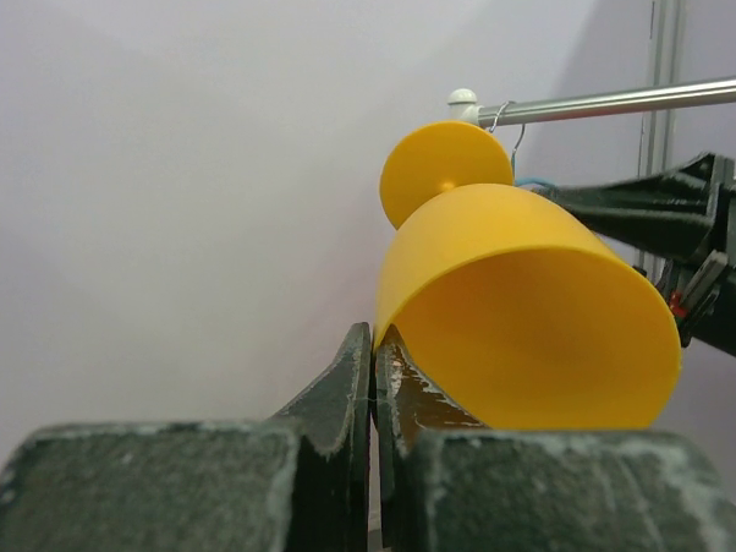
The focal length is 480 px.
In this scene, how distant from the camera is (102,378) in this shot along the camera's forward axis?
1.665 ft

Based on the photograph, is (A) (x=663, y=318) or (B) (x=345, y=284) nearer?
(A) (x=663, y=318)

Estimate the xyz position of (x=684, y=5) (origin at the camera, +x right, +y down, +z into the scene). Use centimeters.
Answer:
(45.1, -38.6, 65.6)

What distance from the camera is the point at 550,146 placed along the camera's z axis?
0.653 m

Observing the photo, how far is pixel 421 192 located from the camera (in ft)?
0.870

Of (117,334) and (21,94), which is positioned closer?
(21,94)

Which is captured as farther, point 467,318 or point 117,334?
point 117,334

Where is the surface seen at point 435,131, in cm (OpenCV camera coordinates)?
(3.6, -7.6, 24.9)

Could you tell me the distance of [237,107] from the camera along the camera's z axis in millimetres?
494

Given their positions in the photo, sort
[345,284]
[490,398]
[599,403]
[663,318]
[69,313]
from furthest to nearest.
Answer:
[345,284] > [69,313] > [490,398] > [599,403] > [663,318]

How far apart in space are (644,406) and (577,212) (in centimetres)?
11.9

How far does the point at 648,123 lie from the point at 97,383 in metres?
0.816

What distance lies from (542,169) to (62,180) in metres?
0.572

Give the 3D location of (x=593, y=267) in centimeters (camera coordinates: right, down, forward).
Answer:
(7.1, -0.3, 14.8)

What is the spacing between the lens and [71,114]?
448mm

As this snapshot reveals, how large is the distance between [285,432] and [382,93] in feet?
1.831

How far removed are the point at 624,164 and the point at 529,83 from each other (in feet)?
0.700

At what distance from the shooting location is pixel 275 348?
1.844 feet

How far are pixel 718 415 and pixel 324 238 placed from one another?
0.649 meters

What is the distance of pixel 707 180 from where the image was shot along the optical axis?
0.243 meters

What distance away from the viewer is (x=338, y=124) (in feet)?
1.755

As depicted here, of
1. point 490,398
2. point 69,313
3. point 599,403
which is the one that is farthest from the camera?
point 69,313

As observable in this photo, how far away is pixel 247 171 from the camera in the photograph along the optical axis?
0.511 meters
